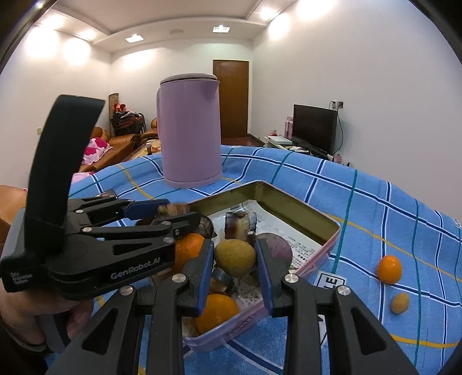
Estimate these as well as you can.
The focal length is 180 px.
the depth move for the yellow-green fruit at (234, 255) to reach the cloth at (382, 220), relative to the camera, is farther
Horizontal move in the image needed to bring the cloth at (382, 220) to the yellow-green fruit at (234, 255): left.
